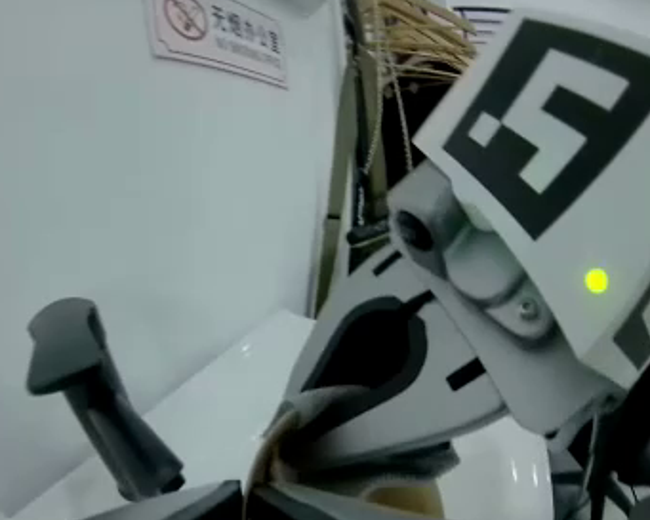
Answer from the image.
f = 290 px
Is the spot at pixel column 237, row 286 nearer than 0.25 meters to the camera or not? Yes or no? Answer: no
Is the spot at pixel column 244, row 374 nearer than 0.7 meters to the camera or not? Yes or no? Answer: yes
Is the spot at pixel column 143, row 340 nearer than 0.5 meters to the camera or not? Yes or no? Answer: yes
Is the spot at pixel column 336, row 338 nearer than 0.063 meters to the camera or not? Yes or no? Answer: no
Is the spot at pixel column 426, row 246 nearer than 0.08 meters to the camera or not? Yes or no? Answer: no
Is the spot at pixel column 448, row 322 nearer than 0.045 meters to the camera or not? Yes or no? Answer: no
